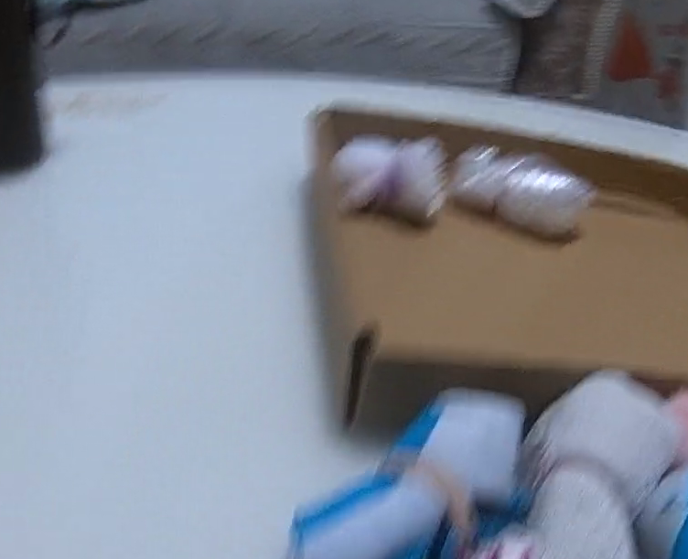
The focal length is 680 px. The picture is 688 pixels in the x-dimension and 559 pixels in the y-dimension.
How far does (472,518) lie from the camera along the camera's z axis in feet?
0.693

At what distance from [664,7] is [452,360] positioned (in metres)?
1.730

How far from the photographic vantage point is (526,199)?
41.4 centimetres

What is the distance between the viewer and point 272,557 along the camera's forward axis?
0.226m

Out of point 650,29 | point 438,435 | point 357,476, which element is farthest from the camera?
point 650,29

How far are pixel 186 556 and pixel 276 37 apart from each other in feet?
3.711

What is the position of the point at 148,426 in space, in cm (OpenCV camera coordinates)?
(-8.0, 5.9, 26.7)

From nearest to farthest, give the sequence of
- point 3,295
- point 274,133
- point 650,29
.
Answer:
point 3,295
point 274,133
point 650,29

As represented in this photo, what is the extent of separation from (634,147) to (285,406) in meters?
0.498

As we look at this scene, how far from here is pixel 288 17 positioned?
1.217 metres

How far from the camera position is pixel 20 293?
32.7 centimetres

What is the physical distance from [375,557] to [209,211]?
0.862ft

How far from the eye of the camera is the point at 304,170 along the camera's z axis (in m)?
0.467

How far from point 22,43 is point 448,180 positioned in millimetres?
284

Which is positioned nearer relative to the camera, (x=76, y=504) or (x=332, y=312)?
(x=76, y=504)

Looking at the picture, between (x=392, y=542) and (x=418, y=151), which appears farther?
(x=418, y=151)

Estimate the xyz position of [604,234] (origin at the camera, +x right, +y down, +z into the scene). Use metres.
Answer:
(0.180, -0.037, 0.450)

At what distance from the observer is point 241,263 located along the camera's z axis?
1.212ft

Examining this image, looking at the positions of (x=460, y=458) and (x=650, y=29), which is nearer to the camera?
(x=460, y=458)

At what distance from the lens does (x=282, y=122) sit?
1.755ft

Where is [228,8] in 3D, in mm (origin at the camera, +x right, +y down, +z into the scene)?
(-191, -511, 1198)

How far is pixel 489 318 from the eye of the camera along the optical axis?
352mm

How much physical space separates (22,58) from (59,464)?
27.6 centimetres
